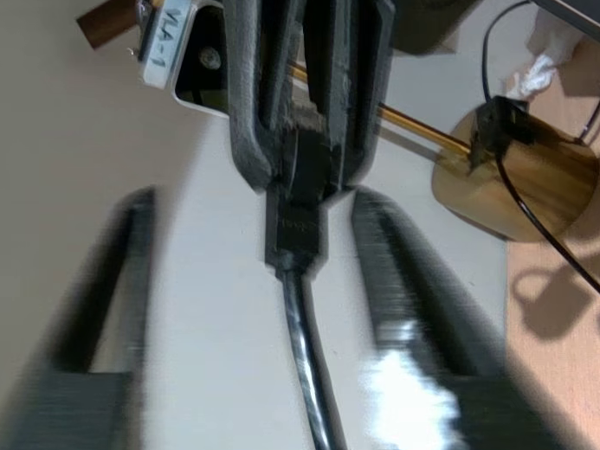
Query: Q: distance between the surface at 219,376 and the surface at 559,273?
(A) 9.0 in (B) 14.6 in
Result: B
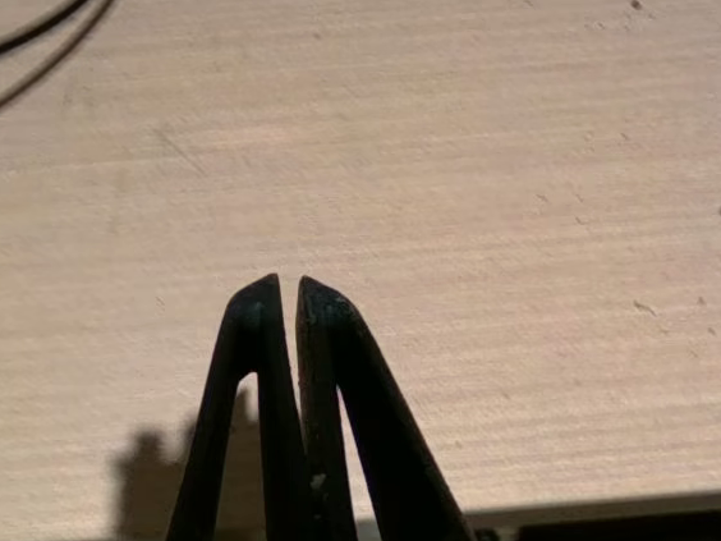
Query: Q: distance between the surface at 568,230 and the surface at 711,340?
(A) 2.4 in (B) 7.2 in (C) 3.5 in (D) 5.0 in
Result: A
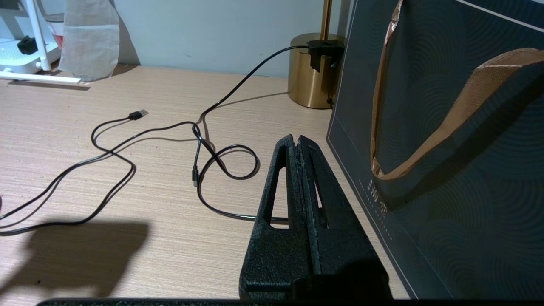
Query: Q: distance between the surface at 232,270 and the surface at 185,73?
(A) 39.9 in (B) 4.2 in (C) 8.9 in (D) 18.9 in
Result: D
